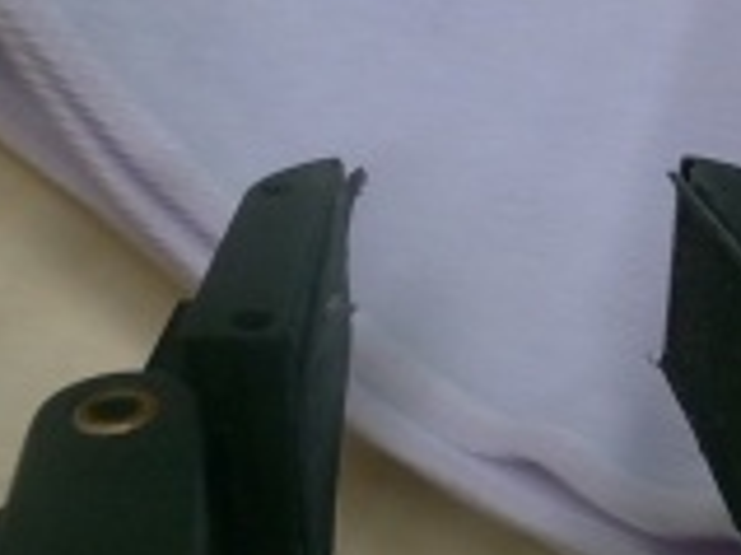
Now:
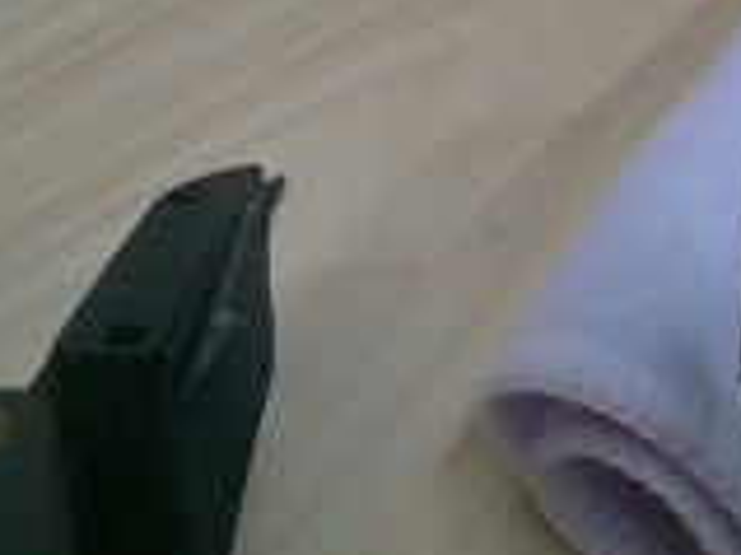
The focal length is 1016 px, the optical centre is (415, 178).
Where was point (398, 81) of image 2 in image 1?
out of view
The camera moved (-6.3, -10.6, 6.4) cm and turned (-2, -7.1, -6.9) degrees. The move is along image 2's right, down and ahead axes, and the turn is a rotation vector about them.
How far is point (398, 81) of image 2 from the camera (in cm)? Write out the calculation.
Same point in image 1: out of view, so can't triangulate
Depth ≈ 15.7 cm
